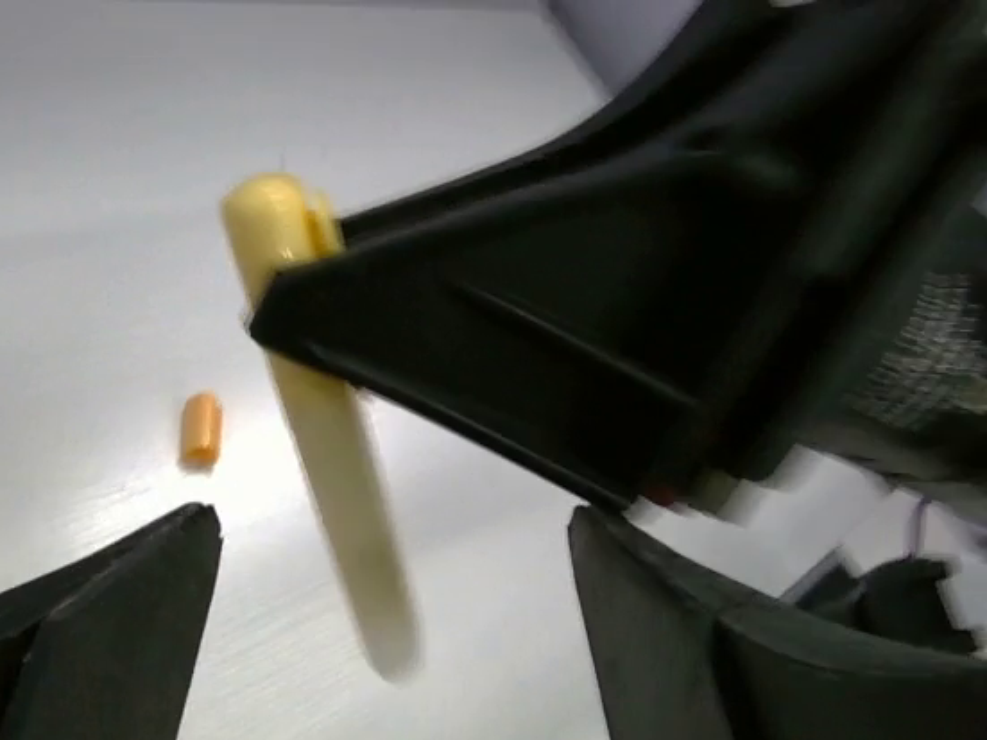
(1) Is the gripper's aim off the pale yellow highlighter by no more than 40 millimetres?
Solution: No
(2) How far must the end effector move forward until its tips are level with the pale yellow highlighter?
Solution: 26 millimetres
